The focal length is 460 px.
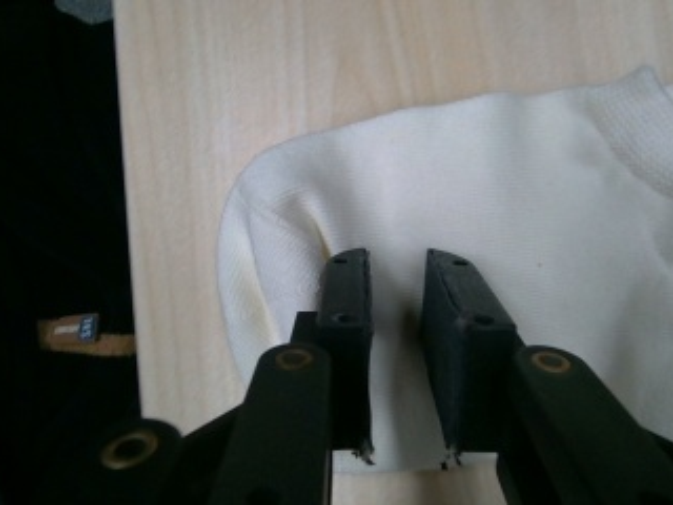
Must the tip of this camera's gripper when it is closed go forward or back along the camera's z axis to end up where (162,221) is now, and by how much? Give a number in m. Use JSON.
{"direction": "forward", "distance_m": 0.021}

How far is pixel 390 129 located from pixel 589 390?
0.262 feet

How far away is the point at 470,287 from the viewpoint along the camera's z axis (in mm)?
80

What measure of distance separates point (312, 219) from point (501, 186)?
49mm

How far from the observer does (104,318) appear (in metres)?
0.228

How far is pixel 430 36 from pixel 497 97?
0.026 meters

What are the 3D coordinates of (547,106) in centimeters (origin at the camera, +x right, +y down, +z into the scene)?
(5.4, -3.8, 11.5)

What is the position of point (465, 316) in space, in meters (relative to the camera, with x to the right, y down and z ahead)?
(0.020, 0.010, 0.071)

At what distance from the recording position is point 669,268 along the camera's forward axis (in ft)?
0.349

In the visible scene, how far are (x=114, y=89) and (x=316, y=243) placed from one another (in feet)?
0.708

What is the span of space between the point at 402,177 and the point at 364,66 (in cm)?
3.5

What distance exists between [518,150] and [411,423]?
0.071 metres

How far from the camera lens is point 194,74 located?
0.444 feet

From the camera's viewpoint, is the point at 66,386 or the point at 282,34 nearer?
the point at 282,34

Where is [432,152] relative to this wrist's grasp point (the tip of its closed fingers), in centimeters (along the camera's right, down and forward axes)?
(1.2, -3.2, 0.3)

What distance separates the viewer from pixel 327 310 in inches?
2.92

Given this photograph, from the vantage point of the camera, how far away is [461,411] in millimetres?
72

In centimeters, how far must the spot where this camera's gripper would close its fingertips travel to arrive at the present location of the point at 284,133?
5.1

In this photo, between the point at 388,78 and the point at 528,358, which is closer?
the point at 528,358

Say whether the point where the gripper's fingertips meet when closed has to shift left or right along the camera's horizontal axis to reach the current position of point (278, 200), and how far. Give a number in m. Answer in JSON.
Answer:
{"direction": "left", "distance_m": 0.024}

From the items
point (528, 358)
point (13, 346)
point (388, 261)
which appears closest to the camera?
point (528, 358)

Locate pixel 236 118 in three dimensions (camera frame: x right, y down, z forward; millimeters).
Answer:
(-28, -38, 132)

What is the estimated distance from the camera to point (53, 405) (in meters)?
0.224

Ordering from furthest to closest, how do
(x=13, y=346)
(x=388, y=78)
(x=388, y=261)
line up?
(x=13, y=346) → (x=388, y=78) → (x=388, y=261)

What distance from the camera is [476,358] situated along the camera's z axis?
69mm

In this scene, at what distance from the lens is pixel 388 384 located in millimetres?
95

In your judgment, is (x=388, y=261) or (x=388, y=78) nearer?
(x=388, y=261)
